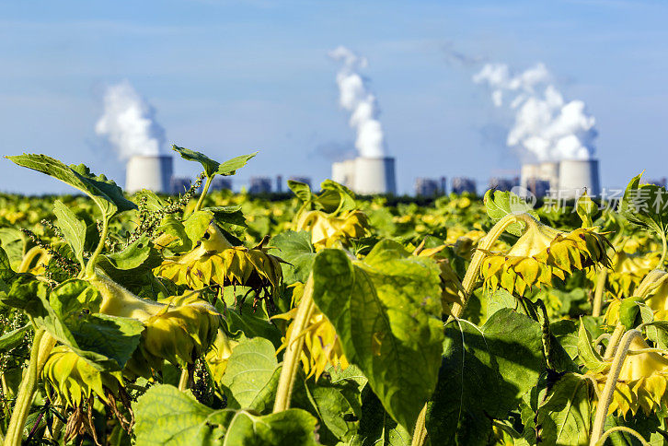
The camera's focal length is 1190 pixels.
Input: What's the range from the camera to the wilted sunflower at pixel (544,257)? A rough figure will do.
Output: 7 ft
